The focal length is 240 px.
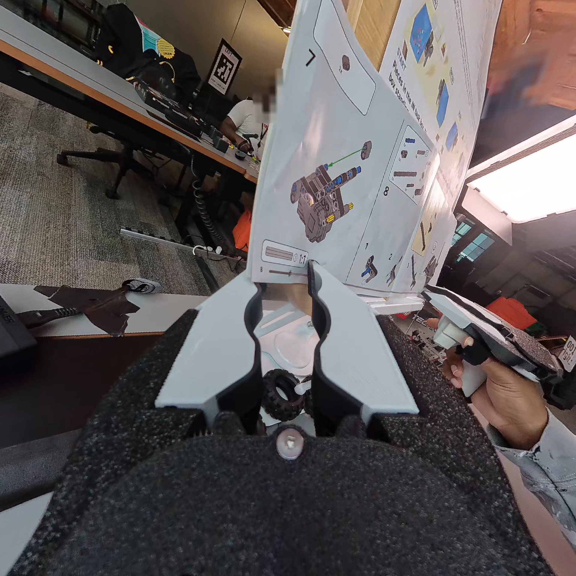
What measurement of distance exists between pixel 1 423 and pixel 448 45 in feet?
1.361

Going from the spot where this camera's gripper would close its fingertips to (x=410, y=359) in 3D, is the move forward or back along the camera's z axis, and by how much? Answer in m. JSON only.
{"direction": "back", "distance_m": 0.077}

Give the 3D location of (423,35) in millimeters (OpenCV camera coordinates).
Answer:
(89, -167, 159)

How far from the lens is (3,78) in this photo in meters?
0.855

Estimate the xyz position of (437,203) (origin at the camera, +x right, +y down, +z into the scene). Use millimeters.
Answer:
(179, -101, 289)

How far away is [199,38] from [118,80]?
1.955 meters

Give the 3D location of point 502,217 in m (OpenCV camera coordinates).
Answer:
(0.523, -0.171, 0.591)

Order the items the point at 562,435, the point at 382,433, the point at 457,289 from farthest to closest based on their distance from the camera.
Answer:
the point at 457,289 → the point at 562,435 → the point at 382,433

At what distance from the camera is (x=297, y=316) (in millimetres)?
266

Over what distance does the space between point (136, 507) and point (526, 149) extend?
681 millimetres

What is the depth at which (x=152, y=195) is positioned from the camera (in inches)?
78.63

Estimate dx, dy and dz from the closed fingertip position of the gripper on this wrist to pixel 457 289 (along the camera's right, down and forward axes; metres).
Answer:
(2.777, 0.041, 3.810)

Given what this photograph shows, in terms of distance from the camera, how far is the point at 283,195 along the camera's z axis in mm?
110

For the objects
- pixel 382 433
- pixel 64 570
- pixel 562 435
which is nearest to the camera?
pixel 64 570

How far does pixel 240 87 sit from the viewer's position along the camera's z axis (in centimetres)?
287.3

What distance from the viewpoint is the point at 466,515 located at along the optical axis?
42mm

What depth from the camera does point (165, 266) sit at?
143.5 cm

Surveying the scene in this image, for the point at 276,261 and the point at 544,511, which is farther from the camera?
the point at 544,511

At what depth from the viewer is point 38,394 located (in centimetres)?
17.5

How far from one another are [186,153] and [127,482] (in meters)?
1.559

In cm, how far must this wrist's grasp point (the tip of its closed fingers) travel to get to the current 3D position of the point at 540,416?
35.1

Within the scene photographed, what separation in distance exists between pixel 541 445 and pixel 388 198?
0.340 metres

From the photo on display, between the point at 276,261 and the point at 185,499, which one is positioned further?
the point at 276,261

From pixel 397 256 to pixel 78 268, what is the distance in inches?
53.71

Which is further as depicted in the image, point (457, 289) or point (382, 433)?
point (457, 289)

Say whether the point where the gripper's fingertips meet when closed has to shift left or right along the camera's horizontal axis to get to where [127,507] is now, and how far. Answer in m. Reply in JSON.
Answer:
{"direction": "left", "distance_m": 0.028}

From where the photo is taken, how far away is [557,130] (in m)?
0.404
